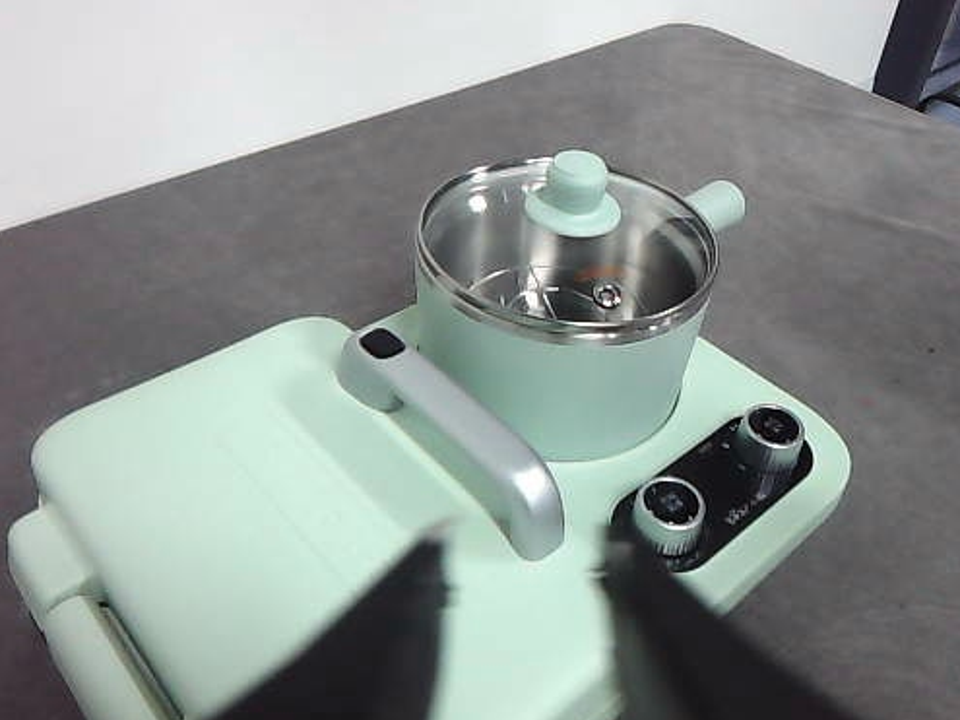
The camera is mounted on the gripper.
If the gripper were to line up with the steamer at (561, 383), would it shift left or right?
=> Right
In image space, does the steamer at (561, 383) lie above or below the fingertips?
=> Above
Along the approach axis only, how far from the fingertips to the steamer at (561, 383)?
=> 283 millimetres
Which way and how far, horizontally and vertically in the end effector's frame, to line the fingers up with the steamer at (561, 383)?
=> Right by 16 millimetres; down by 96 millimetres
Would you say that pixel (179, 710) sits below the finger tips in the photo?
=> Yes
